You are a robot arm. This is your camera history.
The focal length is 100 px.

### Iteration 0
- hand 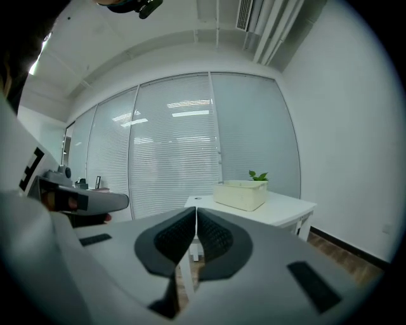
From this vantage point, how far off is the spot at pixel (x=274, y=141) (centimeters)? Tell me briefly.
Roughly 97.3 cm.

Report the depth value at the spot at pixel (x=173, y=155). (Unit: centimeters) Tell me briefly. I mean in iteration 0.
Looks like 100.2 cm.

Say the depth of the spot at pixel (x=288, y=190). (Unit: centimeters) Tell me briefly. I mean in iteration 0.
About 91.2 cm from the camera.


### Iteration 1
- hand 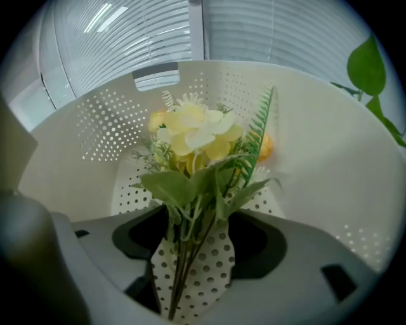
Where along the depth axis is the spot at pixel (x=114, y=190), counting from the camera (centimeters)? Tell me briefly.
Roughly 13.4 cm from the viewpoint.

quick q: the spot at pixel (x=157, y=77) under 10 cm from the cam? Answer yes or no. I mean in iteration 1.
no

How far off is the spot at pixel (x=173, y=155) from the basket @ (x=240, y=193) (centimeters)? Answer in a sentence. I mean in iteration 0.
My estimate is 75.1 cm.

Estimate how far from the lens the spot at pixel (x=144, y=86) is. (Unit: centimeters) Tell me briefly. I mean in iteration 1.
Around 26.3 cm.

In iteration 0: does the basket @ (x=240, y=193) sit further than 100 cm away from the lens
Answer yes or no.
no

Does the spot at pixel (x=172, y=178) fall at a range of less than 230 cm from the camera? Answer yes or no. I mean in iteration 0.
yes

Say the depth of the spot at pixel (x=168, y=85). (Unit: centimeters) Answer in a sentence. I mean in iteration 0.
I'd say 109.3 cm.

